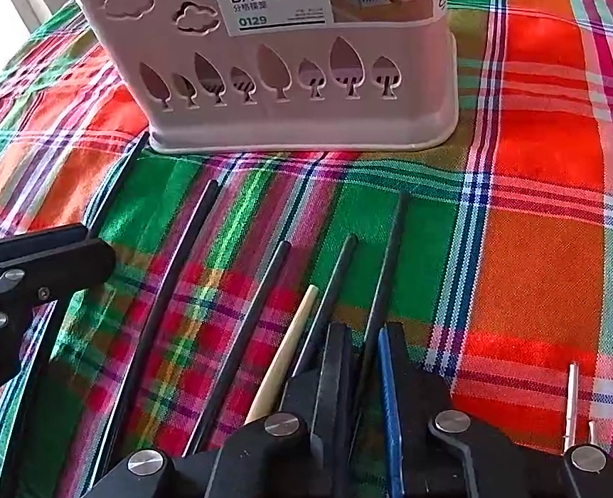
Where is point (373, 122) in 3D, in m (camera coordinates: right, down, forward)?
(0.025, -0.049, 0.163)

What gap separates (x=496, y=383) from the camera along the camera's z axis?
11.1cm

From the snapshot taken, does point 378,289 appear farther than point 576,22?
No

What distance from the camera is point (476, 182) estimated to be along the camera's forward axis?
0.482 ft

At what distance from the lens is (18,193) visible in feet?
0.704

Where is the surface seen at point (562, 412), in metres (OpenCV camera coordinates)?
(0.070, 0.047, 0.101)

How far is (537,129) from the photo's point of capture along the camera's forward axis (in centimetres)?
15.3

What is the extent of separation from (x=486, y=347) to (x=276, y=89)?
0.119m

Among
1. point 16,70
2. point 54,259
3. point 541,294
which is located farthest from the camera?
point 16,70

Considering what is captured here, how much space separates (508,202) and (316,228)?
0.224ft

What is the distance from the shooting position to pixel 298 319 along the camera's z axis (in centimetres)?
13.5

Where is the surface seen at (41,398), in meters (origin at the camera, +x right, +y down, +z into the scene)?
(-0.108, 0.060, 0.145)

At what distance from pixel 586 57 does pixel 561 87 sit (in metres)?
0.034

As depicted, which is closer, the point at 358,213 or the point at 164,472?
the point at 164,472

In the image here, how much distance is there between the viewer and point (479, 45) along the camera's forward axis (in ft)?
0.621

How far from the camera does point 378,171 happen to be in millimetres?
159

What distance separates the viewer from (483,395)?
0.362ft

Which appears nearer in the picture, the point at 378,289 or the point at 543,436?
the point at 543,436

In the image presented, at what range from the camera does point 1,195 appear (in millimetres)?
220

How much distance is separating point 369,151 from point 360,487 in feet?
0.393

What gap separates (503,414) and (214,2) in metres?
0.157

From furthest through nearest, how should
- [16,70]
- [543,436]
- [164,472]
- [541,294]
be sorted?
[16,70] → [541,294] → [543,436] → [164,472]

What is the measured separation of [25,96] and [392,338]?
1.108 feet
